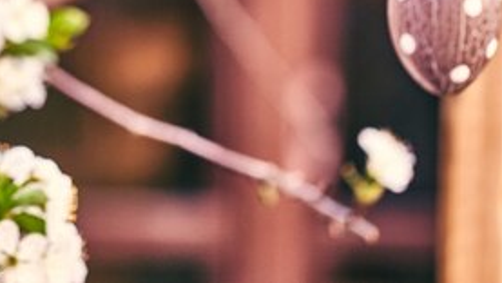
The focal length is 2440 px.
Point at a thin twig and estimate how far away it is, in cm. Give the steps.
Pixel: (214, 155)
Edges: (48, 75), (377, 231)
Size in pixels = √((377 − 48)² + (231 − 75)²) = 364 px
Physical size ≈ 16.6 cm
Distance = focal length × physical size ÷ size in pixels = 2440 × 16.6 ÷ 364 = 111.3 cm
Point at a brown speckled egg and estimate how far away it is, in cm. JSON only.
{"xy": [444, 15], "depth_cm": 88.9}
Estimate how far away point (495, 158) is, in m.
1.13
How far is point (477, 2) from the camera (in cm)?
88.8
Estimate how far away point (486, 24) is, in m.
0.89
